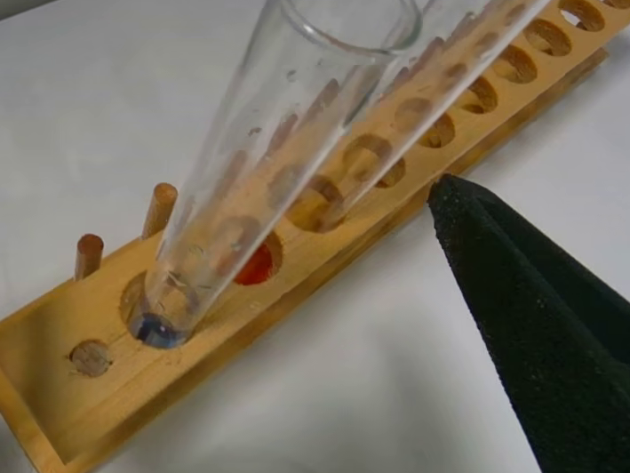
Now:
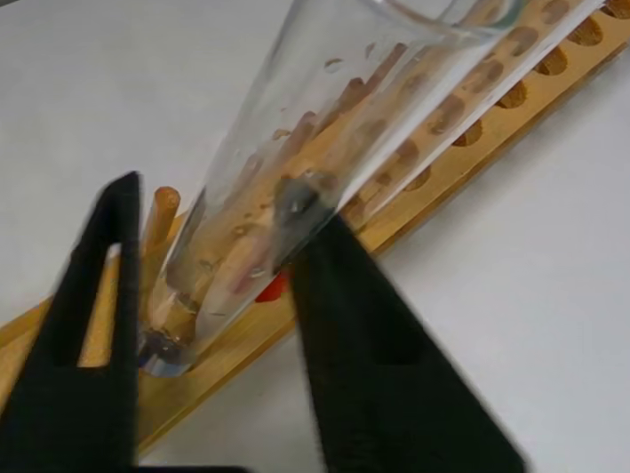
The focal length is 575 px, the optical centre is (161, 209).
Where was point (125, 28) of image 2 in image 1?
[129, 36]
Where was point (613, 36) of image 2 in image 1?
[582, 47]
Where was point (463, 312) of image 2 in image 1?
[447, 305]
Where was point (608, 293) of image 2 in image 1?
hidden
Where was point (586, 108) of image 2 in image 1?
[568, 113]
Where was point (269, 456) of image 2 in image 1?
[262, 435]
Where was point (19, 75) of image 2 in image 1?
[29, 80]
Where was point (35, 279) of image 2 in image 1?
[44, 271]
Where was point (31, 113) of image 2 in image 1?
[41, 116]
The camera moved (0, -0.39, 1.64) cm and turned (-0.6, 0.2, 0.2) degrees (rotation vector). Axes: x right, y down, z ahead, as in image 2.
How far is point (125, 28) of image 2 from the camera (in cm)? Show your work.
Same point in image 1: (129, 36)
Lens distortion: small
Corrected for the turn = (129, 36) rotated by (0.6, -0.2, -0.2) degrees = (126, 29)
Disparity in x = 126 - 125 = 1 px, too small to triangulate
Depth: about 31.1 cm
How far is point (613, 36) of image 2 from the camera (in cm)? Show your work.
Same point in image 1: (582, 47)
Lens distortion: too large to triangulate
Depth: about 22.3 cm
